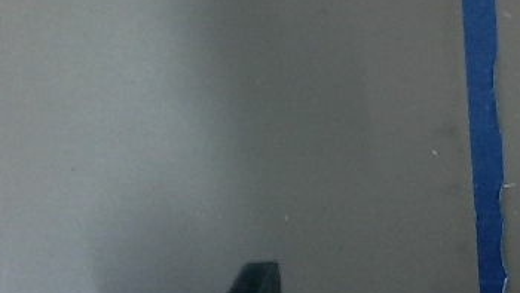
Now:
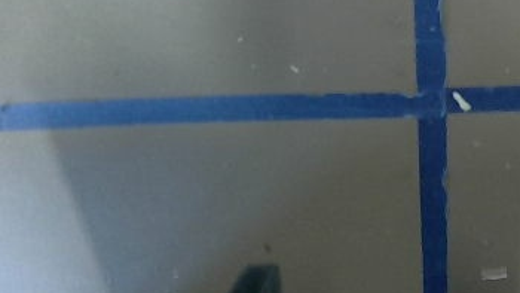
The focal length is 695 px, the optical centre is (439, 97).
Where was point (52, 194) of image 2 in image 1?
out of view
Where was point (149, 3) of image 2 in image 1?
out of view
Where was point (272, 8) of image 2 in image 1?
out of view
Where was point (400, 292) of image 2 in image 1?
out of view
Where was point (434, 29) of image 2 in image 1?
out of view
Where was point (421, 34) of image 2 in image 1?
out of view
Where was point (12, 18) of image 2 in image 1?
out of view
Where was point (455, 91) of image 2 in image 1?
out of view
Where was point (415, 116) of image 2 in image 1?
out of view
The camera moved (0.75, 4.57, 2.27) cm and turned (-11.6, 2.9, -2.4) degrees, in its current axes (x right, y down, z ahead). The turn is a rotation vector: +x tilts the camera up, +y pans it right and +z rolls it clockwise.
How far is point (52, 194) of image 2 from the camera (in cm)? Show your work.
In image 1: out of view, so can't triangulate
Depth by eye ≈ 24.7 cm
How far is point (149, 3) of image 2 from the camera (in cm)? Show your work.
In image 1: out of view, so can't triangulate
Depth by eye ≈ 21.3 cm
